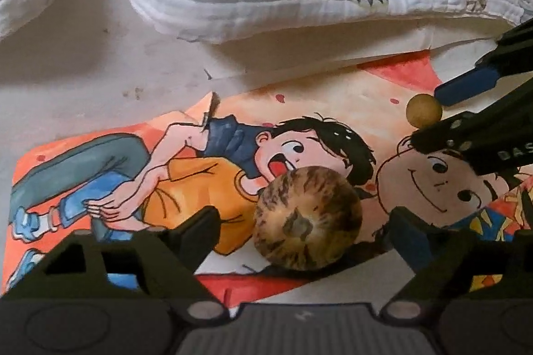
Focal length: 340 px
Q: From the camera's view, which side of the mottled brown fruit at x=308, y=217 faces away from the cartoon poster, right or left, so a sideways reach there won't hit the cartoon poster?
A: Right
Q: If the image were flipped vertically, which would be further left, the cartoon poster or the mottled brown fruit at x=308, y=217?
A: The cartoon poster
